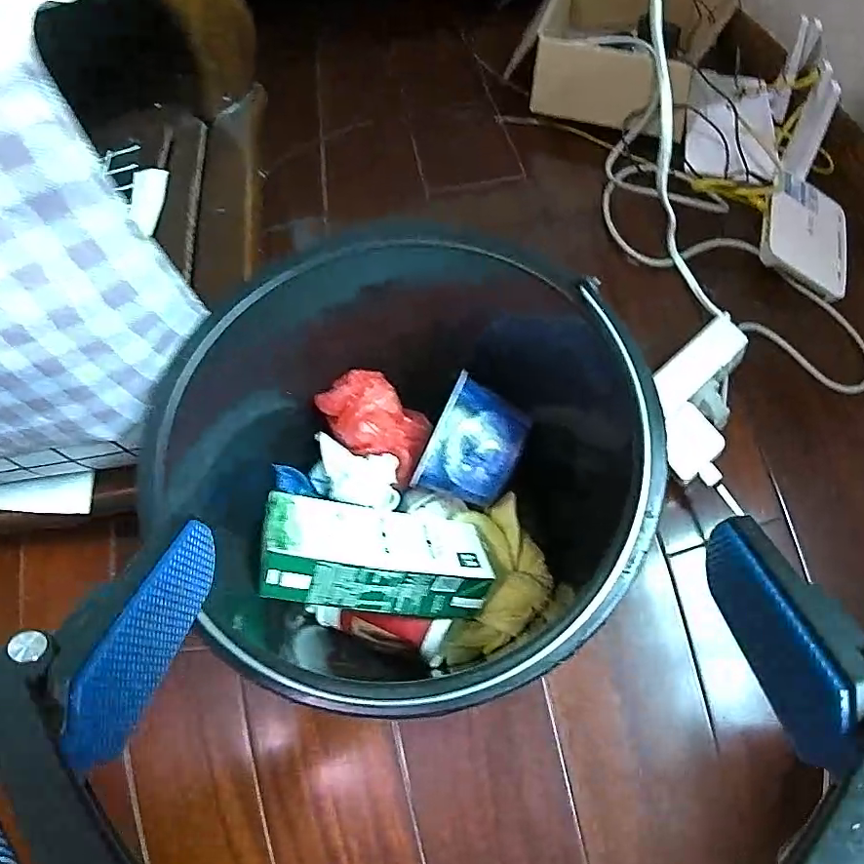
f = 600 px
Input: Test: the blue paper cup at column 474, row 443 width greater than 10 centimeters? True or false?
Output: false
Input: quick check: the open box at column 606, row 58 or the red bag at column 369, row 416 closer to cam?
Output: the red bag
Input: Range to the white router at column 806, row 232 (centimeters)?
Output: 56.7 centimeters
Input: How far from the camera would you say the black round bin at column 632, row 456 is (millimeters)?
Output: 254 millimeters
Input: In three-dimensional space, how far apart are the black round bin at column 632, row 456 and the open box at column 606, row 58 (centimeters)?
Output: 55.6 centimeters
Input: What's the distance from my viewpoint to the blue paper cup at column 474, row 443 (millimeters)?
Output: 352 millimeters
